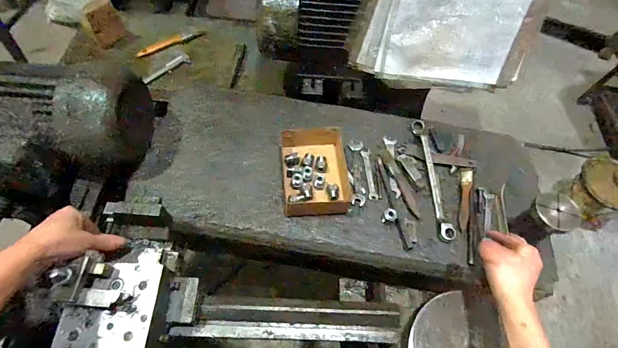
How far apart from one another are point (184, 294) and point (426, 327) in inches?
14.27

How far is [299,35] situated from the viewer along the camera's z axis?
738 mm

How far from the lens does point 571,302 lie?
1.428 m

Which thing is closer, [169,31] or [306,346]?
[306,346]

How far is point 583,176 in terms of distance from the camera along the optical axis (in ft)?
4.902

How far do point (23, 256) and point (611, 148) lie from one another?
7.268 feet

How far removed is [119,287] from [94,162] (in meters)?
0.252

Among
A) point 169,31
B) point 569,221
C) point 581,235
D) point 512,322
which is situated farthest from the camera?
point 581,235

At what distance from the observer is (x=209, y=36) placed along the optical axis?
1038 mm

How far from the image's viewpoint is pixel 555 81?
1983 mm

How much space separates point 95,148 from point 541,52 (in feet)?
7.957

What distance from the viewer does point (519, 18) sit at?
1.807 ft

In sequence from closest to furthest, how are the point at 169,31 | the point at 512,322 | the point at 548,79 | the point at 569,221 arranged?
the point at 512,322, the point at 569,221, the point at 169,31, the point at 548,79

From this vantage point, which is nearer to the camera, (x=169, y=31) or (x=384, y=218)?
(x=384, y=218)

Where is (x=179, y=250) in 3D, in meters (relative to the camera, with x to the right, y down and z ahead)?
(-0.206, 0.121, 0.530)

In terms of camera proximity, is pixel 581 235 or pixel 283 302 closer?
pixel 283 302

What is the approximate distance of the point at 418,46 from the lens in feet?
1.974

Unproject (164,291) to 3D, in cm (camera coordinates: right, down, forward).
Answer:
(-21.2, 17.3, 49.1)

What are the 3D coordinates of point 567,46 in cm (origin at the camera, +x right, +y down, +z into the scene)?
(149.9, -73.7, 193.9)

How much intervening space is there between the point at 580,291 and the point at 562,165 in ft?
2.190

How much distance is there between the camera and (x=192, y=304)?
497mm

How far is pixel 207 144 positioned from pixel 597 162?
1683 mm

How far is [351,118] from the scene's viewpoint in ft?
2.425
